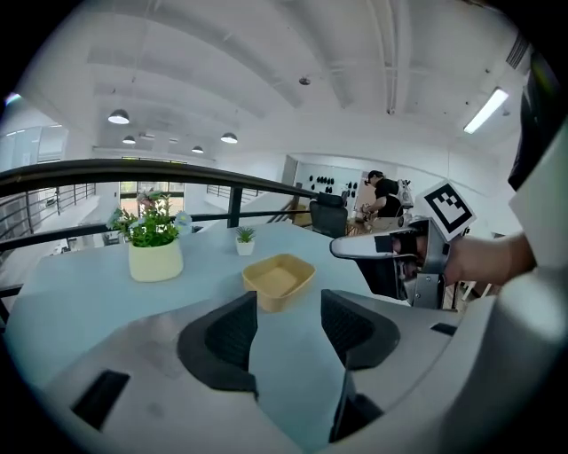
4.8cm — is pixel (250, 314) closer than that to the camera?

nope

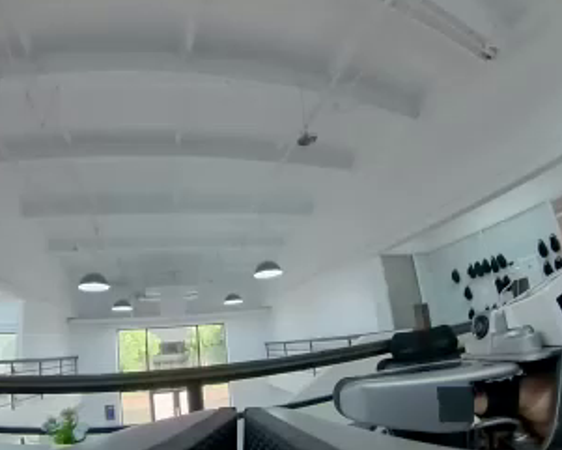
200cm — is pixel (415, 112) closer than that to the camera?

nope

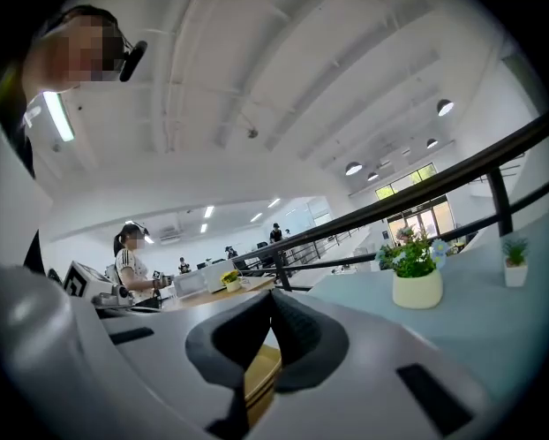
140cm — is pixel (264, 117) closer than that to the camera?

nope

